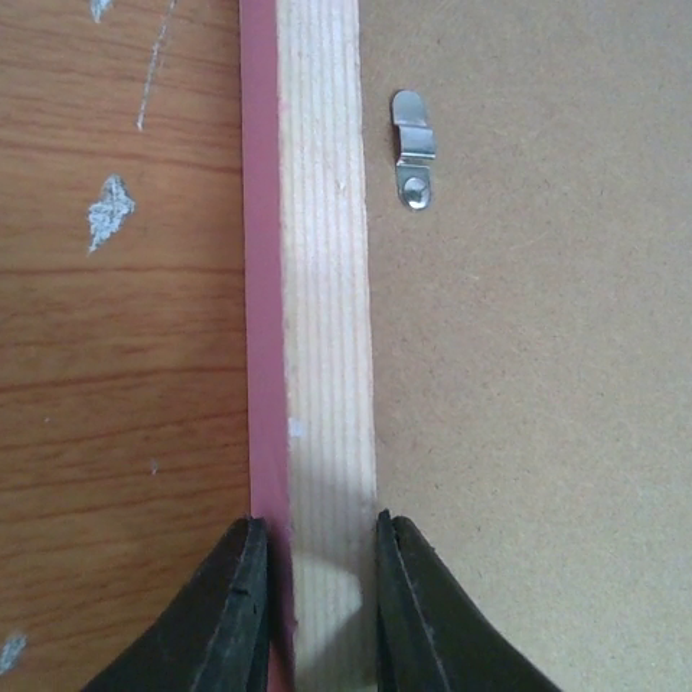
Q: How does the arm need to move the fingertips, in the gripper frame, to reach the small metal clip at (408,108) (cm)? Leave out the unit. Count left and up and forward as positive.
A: -1.8, 6.8, 5.8
